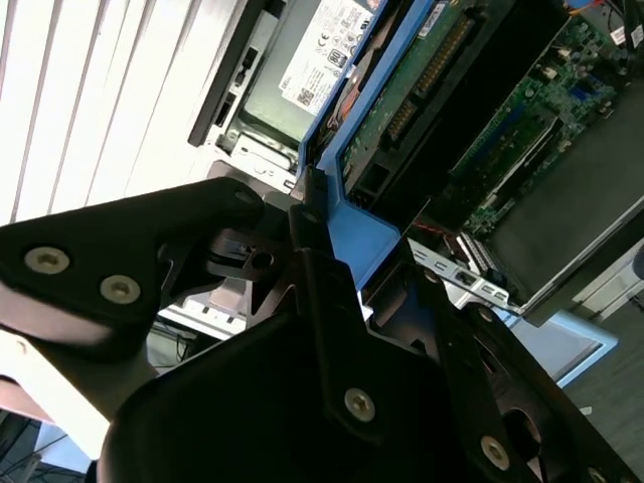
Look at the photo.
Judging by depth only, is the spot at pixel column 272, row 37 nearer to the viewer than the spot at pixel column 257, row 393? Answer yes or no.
no
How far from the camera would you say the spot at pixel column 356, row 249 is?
13.4 centimeters
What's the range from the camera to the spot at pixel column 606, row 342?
58.8 centimeters
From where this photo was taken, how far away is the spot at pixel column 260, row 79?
28.2 centimeters
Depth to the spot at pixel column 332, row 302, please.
8.3 centimeters
